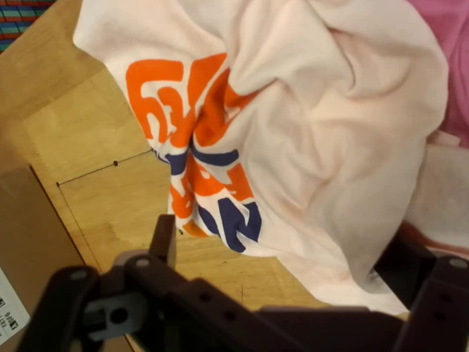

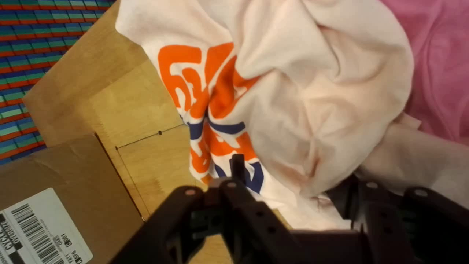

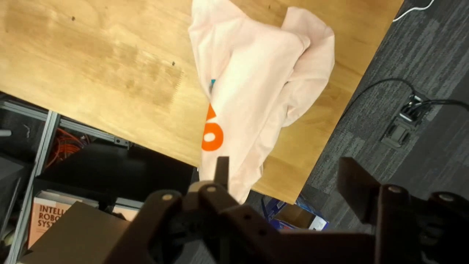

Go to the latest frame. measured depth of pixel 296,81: 39.5 centimetres
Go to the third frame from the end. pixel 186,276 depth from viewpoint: 33.6 centimetres
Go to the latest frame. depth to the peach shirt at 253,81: 38.6 centimetres
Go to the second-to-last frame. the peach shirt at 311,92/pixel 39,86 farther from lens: pixel 39,86
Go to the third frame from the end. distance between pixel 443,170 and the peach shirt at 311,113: 5.6 centimetres
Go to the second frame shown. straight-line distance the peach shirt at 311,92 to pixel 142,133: 25.3 centimetres
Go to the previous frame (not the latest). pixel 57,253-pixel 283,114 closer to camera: pixel 283,114
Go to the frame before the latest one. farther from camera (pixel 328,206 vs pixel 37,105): pixel 37,105
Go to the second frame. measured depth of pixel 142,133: 33.8 centimetres
